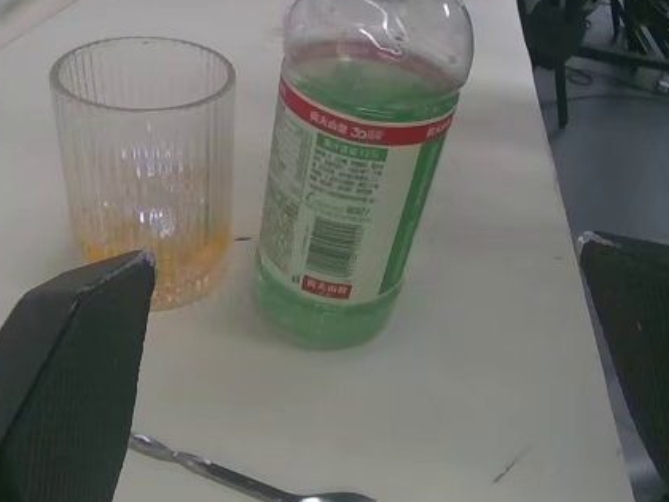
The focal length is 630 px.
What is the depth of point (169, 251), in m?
0.25
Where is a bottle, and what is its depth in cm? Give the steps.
Position in the image: (379, 34)
Endpoints: (282, 71), (458, 93)
Span in pixels = sqrt((458 - 282)^2 + (93 - 71)^2) = 177 px
Real span: about 5.6 cm
Distance = focal length * real span / span in pixels = 630 * 5.6 / 177 = 19.9 cm
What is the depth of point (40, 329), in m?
0.07
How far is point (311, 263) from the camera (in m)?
0.22
